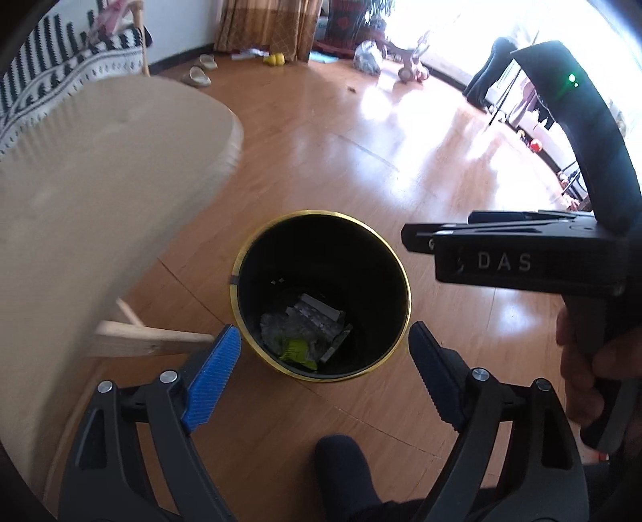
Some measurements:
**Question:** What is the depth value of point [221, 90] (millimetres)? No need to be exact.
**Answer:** 1018 millimetres

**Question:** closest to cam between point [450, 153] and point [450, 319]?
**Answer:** Point [450, 319]

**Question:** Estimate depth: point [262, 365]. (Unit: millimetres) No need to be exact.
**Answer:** 485 millimetres

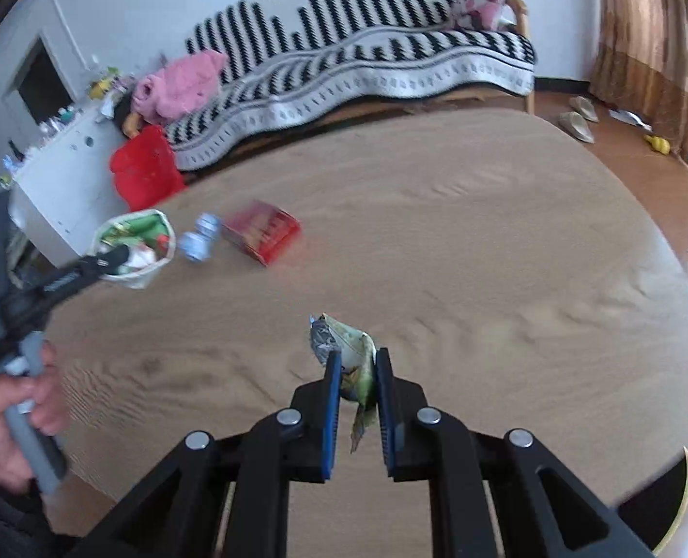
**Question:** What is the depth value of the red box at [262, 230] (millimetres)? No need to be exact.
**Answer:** 313 millimetres

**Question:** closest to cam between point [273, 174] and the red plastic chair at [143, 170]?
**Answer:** Point [273, 174]

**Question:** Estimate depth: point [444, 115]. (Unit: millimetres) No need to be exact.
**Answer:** 423 millimetres

